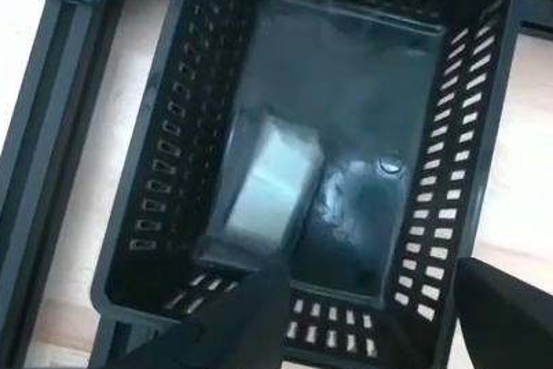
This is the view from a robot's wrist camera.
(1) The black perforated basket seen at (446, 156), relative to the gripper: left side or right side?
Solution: Right
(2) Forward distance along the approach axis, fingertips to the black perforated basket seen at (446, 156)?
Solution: 6.7 centimeters
